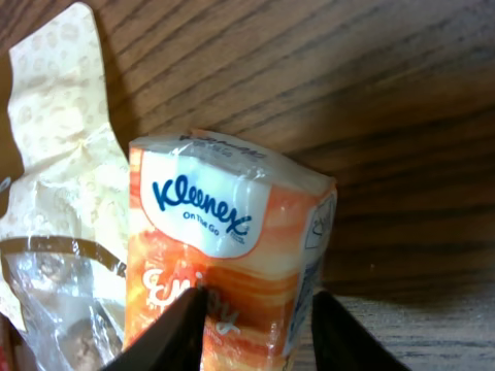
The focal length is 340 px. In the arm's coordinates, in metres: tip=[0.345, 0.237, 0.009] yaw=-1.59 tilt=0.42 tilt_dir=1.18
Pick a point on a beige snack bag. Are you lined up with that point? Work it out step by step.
Beige snack bag: pixel (31, 169)
Where the gripper would land: (260, 307)
Error right in the image: about -0.085 m
Error up in the image: about 0.033 m
Image right, in the arm's axes = (cos(yaw), sin(yaw)) = (cos(-1.59), sin(-1.59)) = (-0.019, -1.000)
Image up, in the arm's axes = (-sin(yaw), cos(yaw)) = (1.000, -0.019)
Move = error right * image right + error up * image up = -0.085 * (-0.019, -1.000) + 0.033 * (1.000, -0.019) = (0.035, 0.084) m
Target = tip + move = (0.345, 0.237) + (0.035, 0.084) = (0.380, 0.321) m
Distance to move = sqrt(0.035^2 + 0.084^2) = 0.091 m
Lined up (within 0.02 m)? 0.091 >= 0.02, so no
